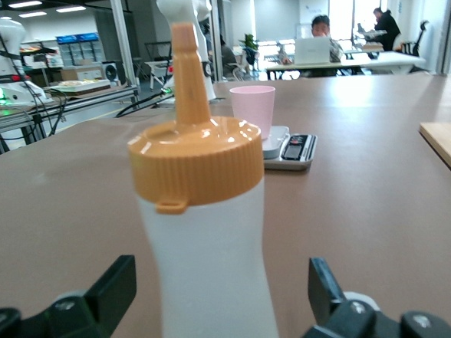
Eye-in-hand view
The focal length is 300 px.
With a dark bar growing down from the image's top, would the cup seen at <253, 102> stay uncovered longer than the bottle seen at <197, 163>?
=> No.
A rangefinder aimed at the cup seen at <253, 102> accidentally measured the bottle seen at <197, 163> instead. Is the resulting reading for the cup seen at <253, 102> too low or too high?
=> Too low.
